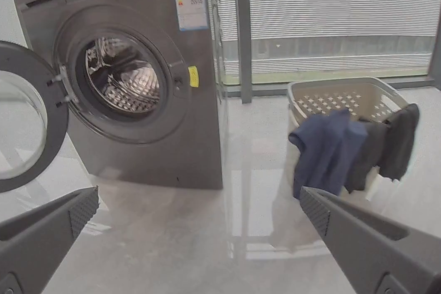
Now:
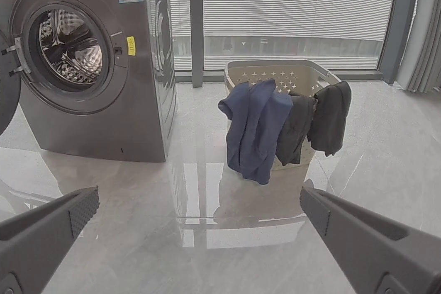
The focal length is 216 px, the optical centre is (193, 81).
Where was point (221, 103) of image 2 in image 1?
[292, 135]
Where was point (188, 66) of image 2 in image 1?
[234, 78]
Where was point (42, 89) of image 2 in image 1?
[92, 119]
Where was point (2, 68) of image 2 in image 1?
[48, 100]
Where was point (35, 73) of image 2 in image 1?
[83, 102]
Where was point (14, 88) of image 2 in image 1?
[61, 119]
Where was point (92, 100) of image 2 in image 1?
[148, 130]
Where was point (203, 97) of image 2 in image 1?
[254, 114]
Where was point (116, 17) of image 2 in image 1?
[175, 45]
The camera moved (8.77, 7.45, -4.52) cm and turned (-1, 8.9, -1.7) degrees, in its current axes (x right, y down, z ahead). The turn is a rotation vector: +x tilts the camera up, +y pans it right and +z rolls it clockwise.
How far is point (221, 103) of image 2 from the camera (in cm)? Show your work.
In image 1: (292, 135)
Lens distortion: too large to triangulate
Estimated depth ≈ 60.9 cm
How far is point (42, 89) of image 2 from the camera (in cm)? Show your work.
In image 1: (92, 119)
Lens distortion: too large to triangulate
Estimated depth ≈ 67.8 cm
